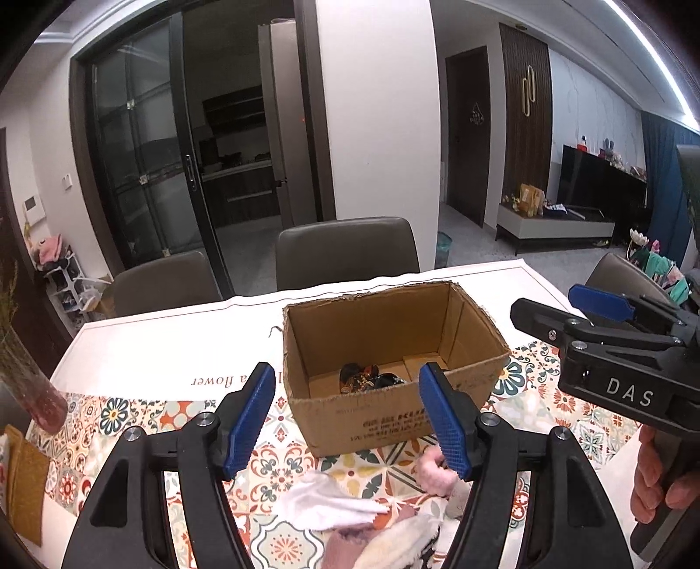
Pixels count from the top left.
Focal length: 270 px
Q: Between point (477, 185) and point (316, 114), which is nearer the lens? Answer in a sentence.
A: That would be point (316, 114).
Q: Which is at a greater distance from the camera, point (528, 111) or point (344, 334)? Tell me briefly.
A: Looks like point (528, 111).
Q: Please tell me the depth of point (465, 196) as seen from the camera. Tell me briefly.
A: Estimated at 291 centimeters.
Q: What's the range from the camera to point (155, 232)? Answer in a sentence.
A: That's 135 centimeters.
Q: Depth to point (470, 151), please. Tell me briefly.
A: About 255 centimeters from the camera.
